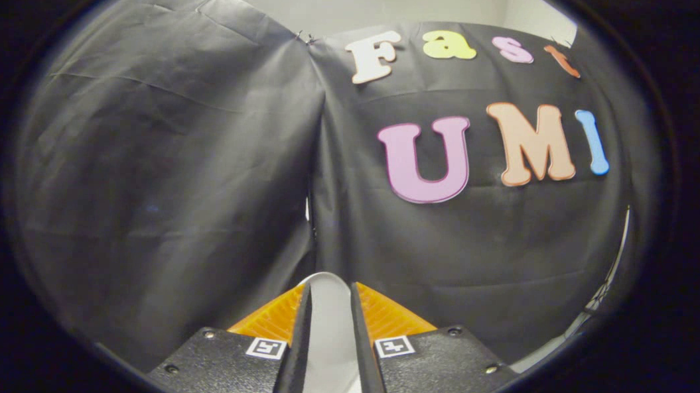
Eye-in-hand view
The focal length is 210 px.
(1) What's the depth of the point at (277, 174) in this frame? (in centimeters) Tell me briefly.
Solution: The camera sees the point at (277, 174) at a depth of 59.1 centimeters.
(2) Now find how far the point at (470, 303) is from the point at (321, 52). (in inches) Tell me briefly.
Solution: The point at (470, 303) lies at a distance from the point at (321, 52) of about 53.8 inches.
